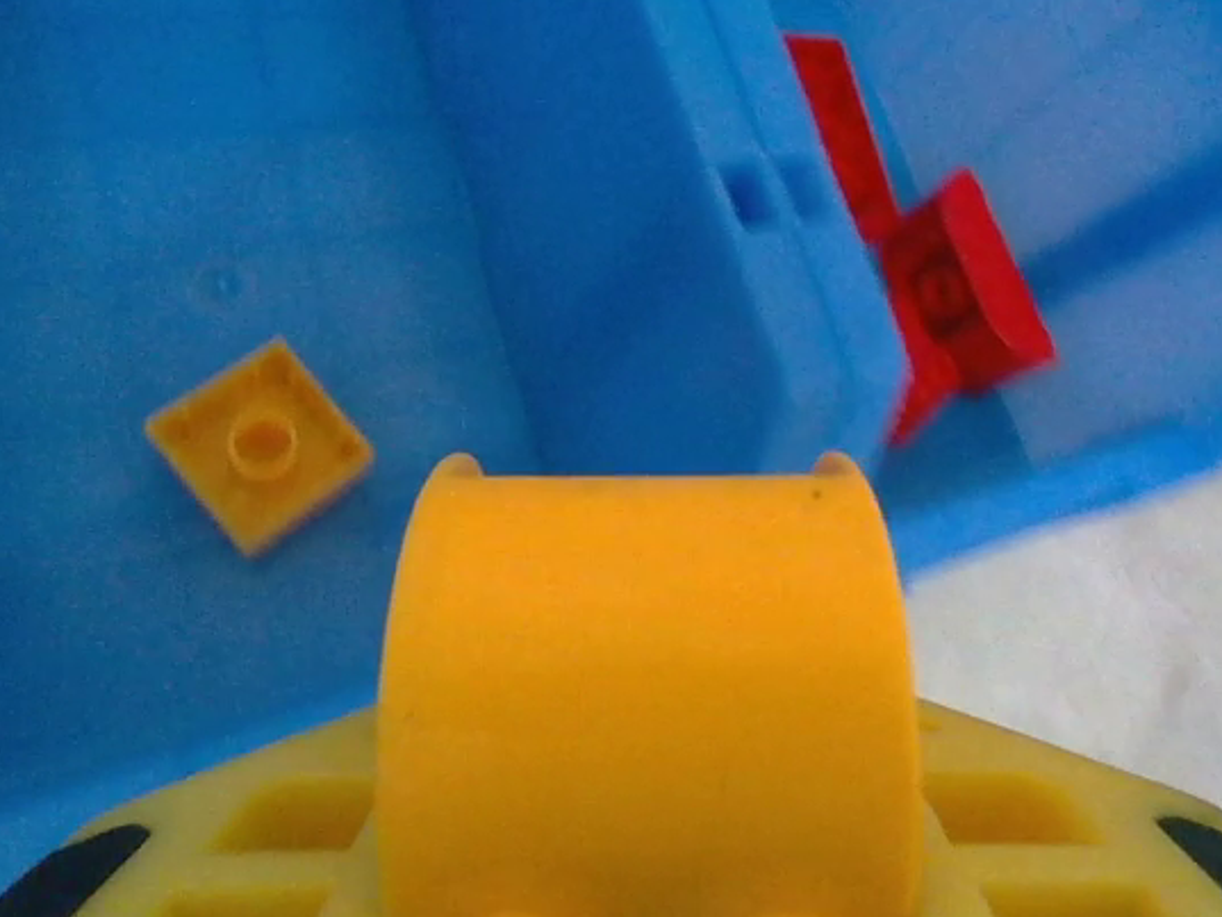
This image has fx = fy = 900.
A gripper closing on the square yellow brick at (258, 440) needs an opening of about 3.2 cm.
